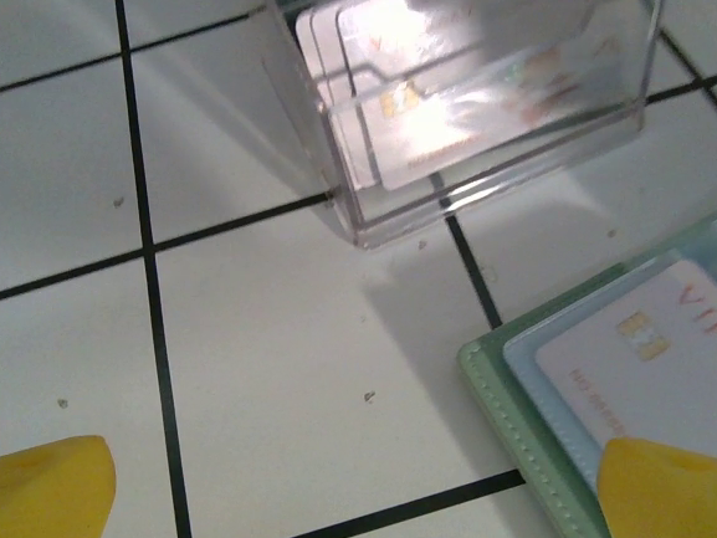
Measure the straight-line distance from pixel (x=385, y=369) to the white-pink credit card at pixel (x=654, y=357). In millimetres, please. Tell me briefly.

Around 70 mm, point to point.

What's the distance from my viewpoint to the white-pink credit card at pixel (x=654, y=357)? In millimetres, please. Tell me briefly.

Roughly 126 mm from the viewpoint.

Depth estimate for pixel (x=492, y=61), please. In millimetres, please. Answer in a sentence.

That's 141 mm.

Estimate how far from the lens pixel (x=334, y=377) is. In millimetres, please. Answer in a sentence.

That's 142 mm.

Which one is farther, camera-wise: pixel (x=245, y=413) or pixel (x=97, y=144)? Answer in a sentence.

Pixel (x=97, y=144) is further.

What is the distance between the camera and pixel (x=385, y=369)? In millimetres, please. Tell me briefly.

Depth: 141 mm.

